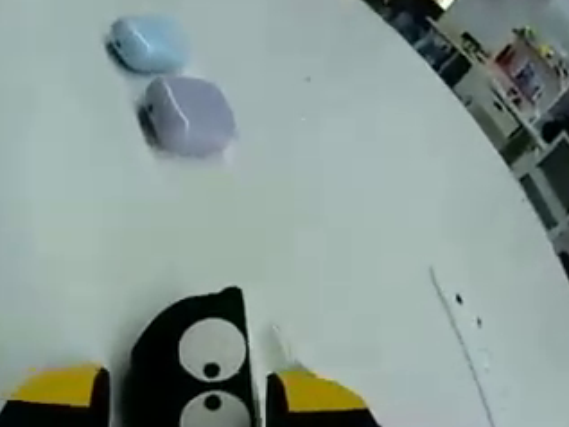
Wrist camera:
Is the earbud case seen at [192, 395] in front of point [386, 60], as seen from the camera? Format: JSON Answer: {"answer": true}
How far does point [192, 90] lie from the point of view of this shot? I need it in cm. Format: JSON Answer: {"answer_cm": 20.0}
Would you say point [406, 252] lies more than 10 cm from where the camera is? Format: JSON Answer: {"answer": true}
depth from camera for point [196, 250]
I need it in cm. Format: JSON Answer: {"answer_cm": 17.0}
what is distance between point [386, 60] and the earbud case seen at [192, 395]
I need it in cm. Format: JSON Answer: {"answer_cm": 62.1}
